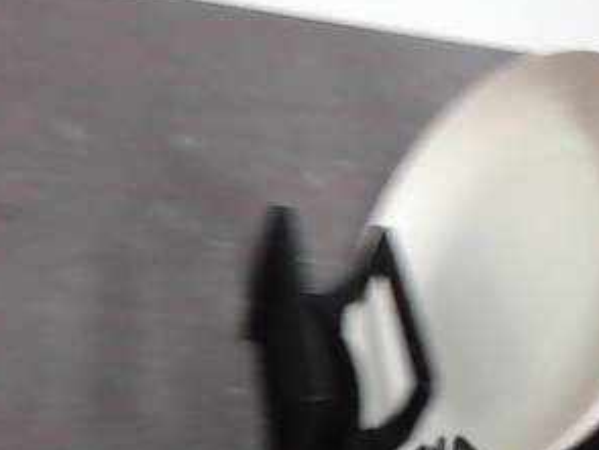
From where this photo was taken, how far away is the point at (406, 448)? -> 42.1cm.
The point at (408, 404) is how far from the camera? -> 39.2cm.
I'd like the distance from the camera to the point at (39, 102). -> 61.1cm.
Which is farther out, the point at (265, 341) or the point at (45, 70)? -> The point at (45, 70).
Give me the range from the camera to the point at (184, 190). -> 57.2cm.
So how far away from us is the point at (555, 218) in this picture? -> 42.0cm.
What's the spatial distance between the point at (406, 448) and the point at (555, 218)? -> 12.8cm.
